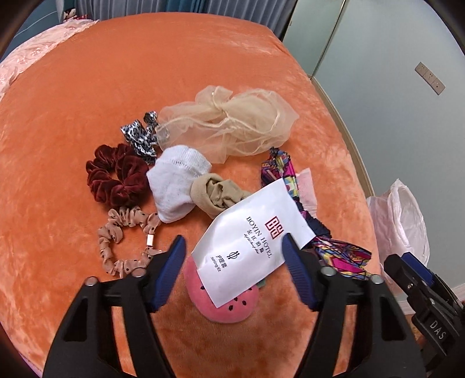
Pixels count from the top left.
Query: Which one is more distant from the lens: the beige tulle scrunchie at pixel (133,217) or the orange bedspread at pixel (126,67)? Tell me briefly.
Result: Probably the orange bedspread.
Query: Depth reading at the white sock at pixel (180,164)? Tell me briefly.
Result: 15.5 cm or so.
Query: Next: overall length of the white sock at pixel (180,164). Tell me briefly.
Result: It measures roughly 7.2 cm.
